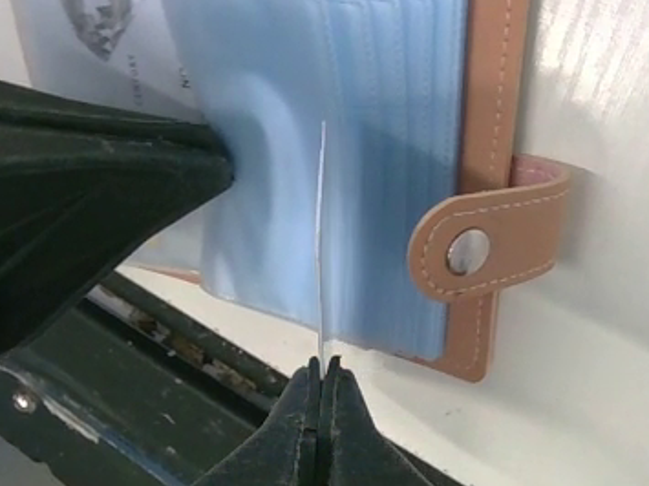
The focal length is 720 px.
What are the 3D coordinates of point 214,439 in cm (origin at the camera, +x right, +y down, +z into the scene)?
(-4.3, 7.7, 27.8)

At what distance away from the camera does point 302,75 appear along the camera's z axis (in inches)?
6.71

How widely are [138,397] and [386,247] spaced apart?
0.528 ft

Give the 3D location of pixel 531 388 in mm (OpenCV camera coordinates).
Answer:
(54, 38, 183)

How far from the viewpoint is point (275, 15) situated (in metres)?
0.17

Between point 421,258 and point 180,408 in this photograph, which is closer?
point 421,258

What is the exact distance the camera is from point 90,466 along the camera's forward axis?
13.43 inches

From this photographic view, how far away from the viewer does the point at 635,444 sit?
17.2 cm

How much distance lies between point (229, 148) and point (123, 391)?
0.487 ft

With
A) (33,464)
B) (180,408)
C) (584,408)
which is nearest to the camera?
(584,408)

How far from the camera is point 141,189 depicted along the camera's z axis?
185mm

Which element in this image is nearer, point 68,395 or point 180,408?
point 180,408

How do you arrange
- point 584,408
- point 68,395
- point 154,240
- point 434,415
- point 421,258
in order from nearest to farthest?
point 421,258 < point 584,408 < point 434,415 < point 154,240 < point 68,395

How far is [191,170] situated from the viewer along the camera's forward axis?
0.618ft

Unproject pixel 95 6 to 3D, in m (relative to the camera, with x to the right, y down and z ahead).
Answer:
(-0.062, -0.064, 0.202)

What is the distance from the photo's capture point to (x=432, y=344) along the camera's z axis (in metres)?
0.19

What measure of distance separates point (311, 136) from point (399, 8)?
37 millimetres

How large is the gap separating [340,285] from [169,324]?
10.4 cm

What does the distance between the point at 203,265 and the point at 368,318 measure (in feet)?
0.18

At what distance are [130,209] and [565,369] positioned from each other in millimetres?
118

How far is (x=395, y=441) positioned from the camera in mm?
220

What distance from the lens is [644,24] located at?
13.5 centimetres

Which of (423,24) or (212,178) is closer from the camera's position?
(423,24)
